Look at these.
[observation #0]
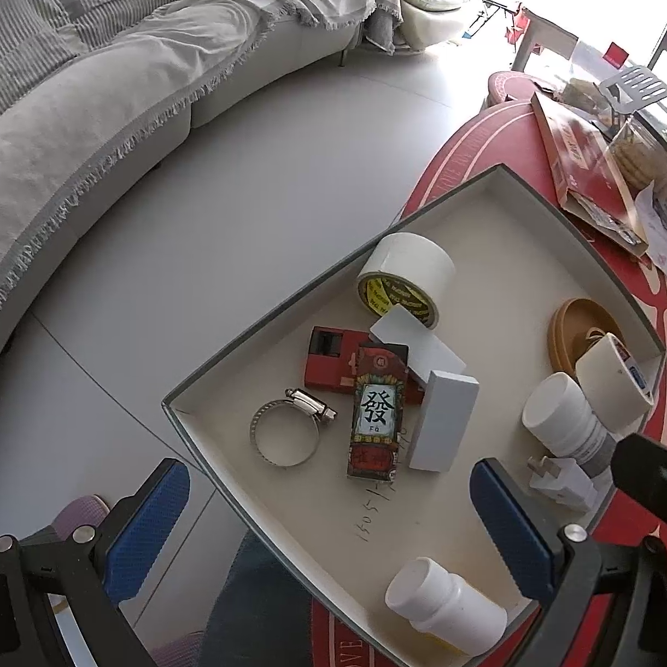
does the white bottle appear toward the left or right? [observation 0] right
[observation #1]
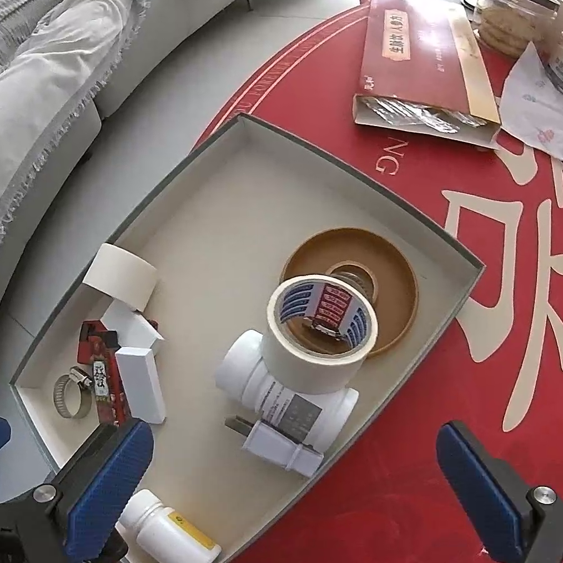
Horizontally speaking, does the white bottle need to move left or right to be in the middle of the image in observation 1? right
